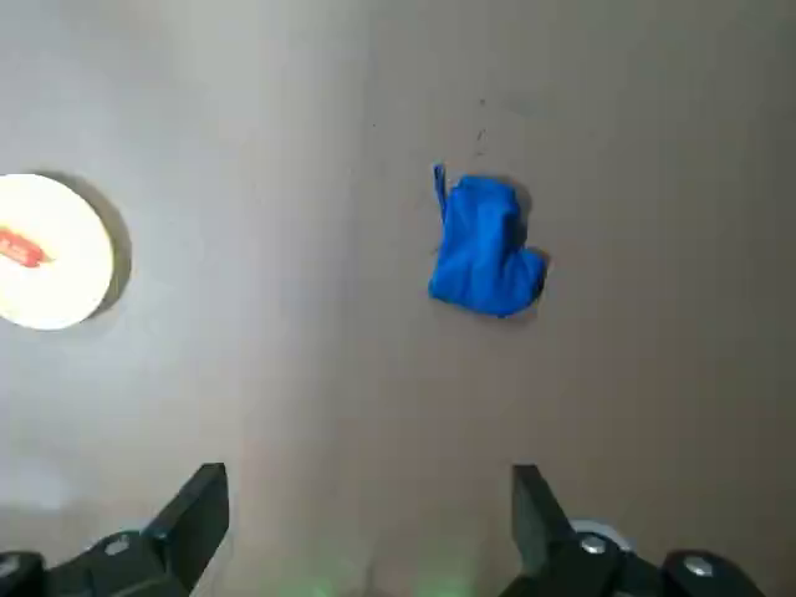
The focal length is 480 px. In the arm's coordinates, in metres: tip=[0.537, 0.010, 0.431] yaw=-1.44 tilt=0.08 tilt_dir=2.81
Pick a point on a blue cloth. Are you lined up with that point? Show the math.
Blue cloth: at (488, 274)
Spot straight below the gripper: (406, 279)
Gap right in the image ≈ 0.094 m
Gap up in the image ≈ 0.009 m
Image right, in the arm's axes = (cos(yaw), sin(yaw)) = (cos(-1.44), sin(-1.44)) = (0.130, -0.991)
Image up, in the arm's axes = (-sin(yaw), cos(yaw)) = (0.991, 0.130)
Move = gap right * image right + gap up * image up = 0.094 * (0.130, -0.991) + 0.009 * (0.991, 0.130) = (0.021, -0.092) m
Target = tip + move = (0.537, 0.010) + (0.021, -0.092) = (0.558, -0.082) m
Distance to move = sqrt(0.021^2 + (-0.092)^2) = 0.094 m
Lined up (within 0.02 m)? 0.094 >= 0.02, so no
